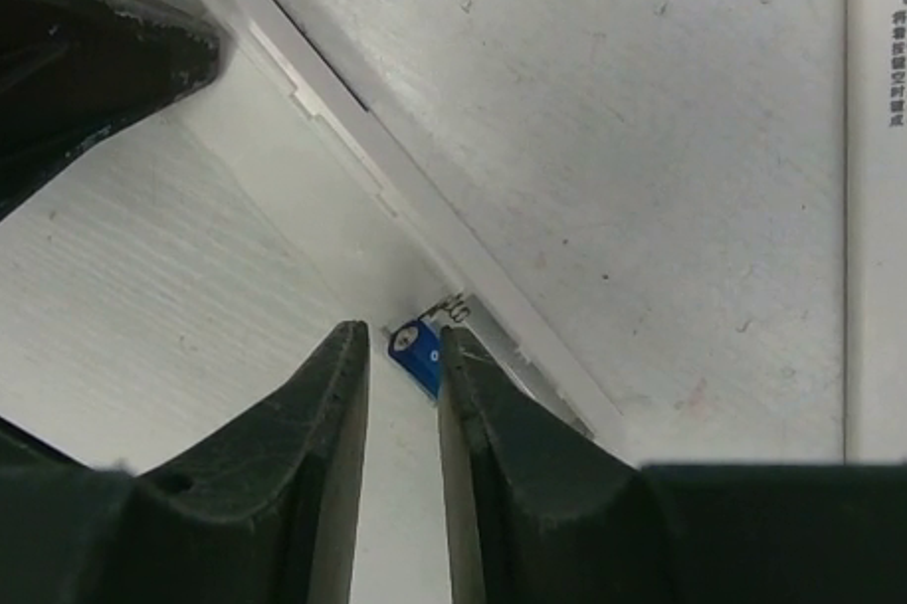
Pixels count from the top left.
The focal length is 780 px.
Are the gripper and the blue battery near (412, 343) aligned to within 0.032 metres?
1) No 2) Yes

2

